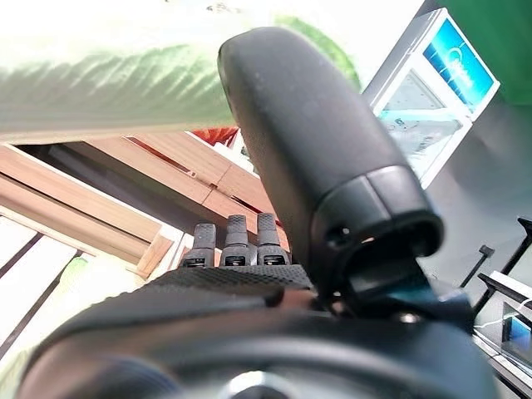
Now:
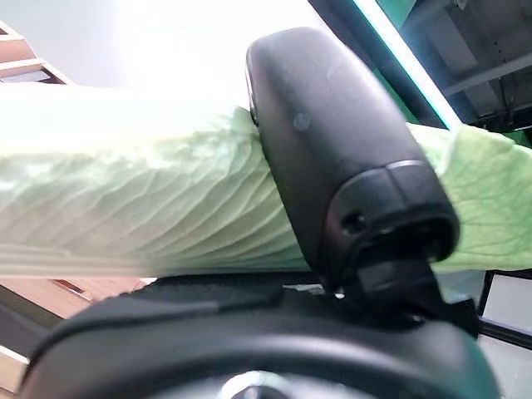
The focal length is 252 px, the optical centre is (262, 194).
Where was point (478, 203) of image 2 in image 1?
out of view
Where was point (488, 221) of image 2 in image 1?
out of view
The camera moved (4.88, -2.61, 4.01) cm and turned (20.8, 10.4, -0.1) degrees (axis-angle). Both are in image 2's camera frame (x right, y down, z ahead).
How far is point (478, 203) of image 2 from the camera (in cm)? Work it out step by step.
Same point in image 1: out of view, so can't triangulate
Estimated depth ~ 9.2 cm
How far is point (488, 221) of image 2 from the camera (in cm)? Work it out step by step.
Same point in image 1: out of view, so can't triangulate
Estimated depth ~ 9.4 cm
